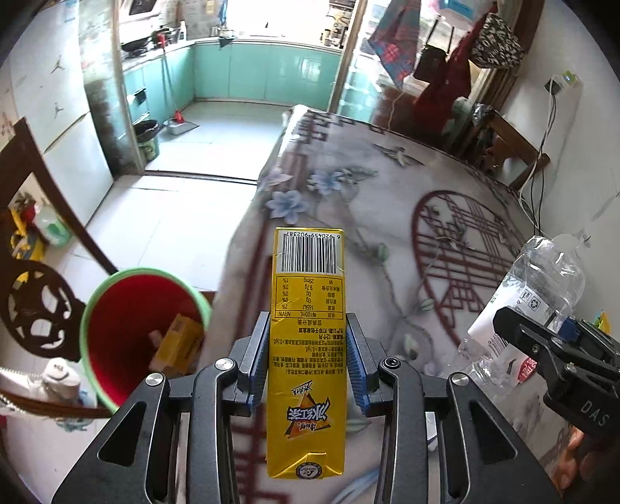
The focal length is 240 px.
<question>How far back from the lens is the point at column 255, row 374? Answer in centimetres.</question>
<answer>7.5 cm</answer>
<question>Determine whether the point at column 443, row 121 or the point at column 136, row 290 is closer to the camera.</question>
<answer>the point at column 136, row 290</answer>
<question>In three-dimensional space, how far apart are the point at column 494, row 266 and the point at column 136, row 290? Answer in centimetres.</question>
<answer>66.0 cm</answer>
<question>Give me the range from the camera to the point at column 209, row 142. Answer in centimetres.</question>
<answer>163.7 cm</answer>
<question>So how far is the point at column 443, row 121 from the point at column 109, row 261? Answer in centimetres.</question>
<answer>138.4 cm</answer>
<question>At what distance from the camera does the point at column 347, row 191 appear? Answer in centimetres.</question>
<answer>37.7 cm</answer>
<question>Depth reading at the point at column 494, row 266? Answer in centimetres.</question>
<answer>35.5 cm</answer>
